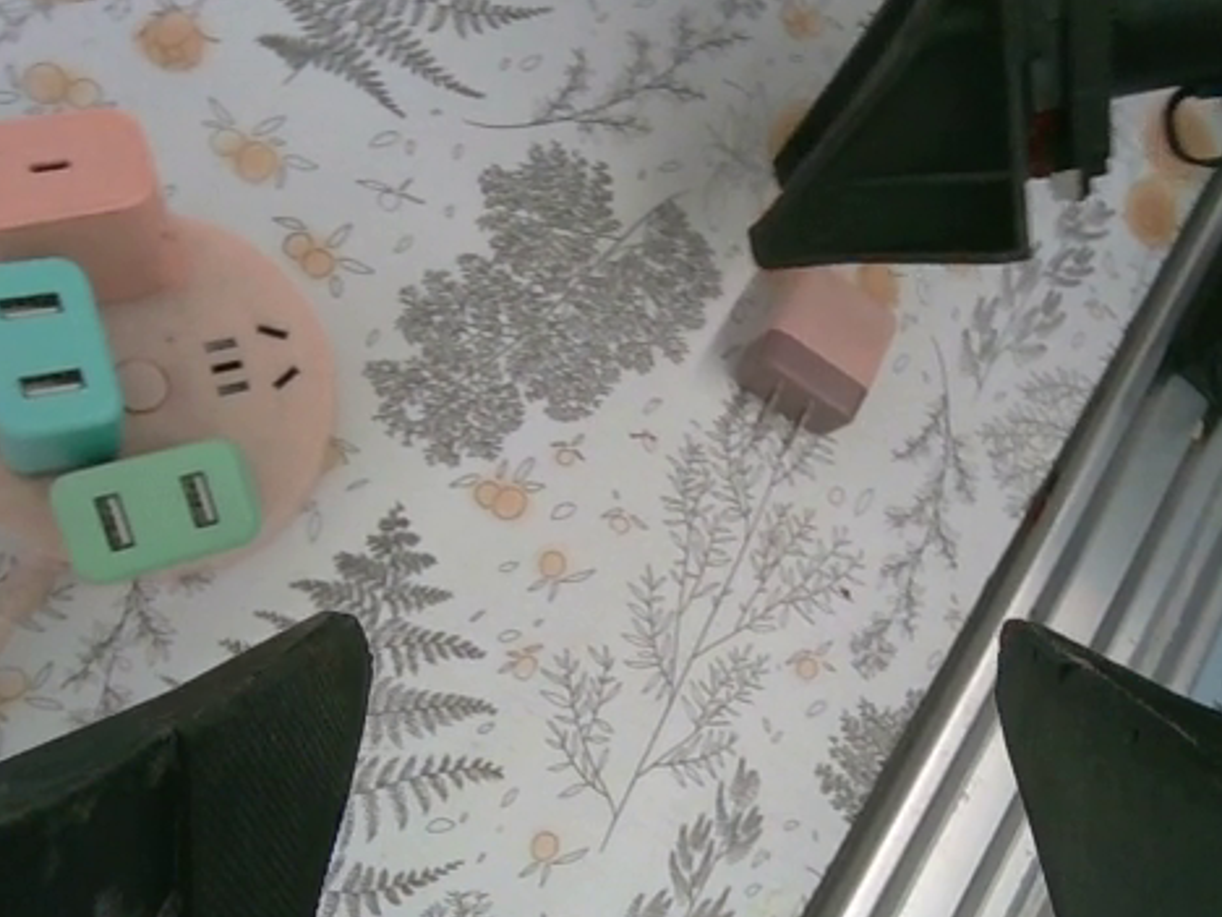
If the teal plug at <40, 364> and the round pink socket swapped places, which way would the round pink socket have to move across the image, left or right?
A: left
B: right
A
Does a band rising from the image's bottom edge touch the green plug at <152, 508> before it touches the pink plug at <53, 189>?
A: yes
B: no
A
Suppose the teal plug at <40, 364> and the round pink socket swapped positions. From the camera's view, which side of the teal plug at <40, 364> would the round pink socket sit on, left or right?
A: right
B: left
B
